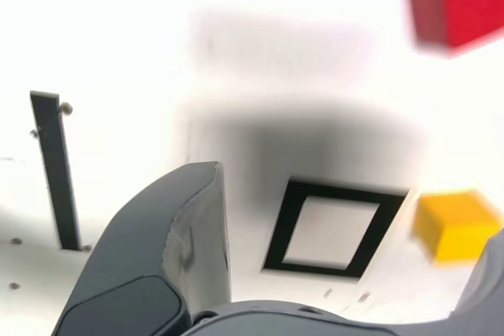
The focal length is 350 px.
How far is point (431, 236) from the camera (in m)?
0.265
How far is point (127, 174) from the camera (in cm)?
27.1
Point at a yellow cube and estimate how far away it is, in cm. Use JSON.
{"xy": [455, 225], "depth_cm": 24.5}
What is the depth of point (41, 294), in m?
0.360
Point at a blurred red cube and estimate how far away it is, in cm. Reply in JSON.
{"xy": [460, 11], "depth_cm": 16.8}
